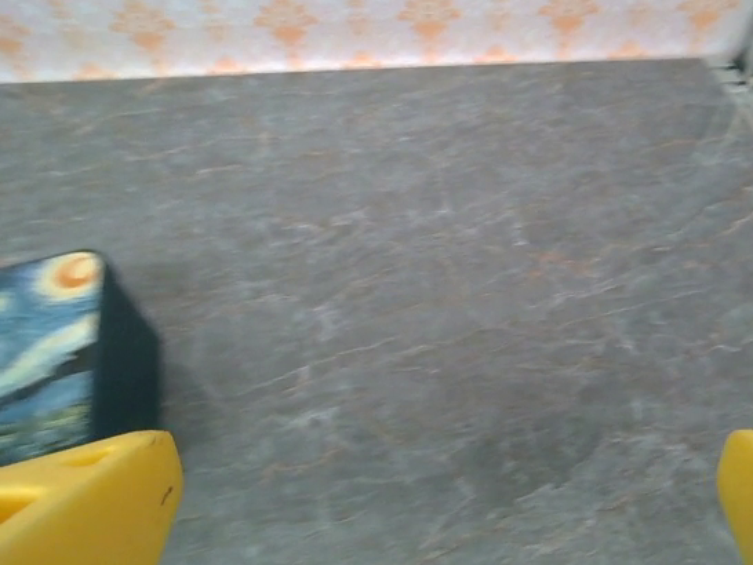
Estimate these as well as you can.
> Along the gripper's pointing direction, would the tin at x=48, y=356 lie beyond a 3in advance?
yes
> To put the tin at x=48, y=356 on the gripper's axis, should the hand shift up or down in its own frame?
It's down in the gripper's frame.
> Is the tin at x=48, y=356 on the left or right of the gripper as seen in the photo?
Left, I think.
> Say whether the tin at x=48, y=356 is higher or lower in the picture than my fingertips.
The tin at x=48, y=356 is higher in the picture.
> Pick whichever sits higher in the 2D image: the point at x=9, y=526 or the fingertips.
In the 2D image, the fingertips appear higher than the point at x=9, y=526.
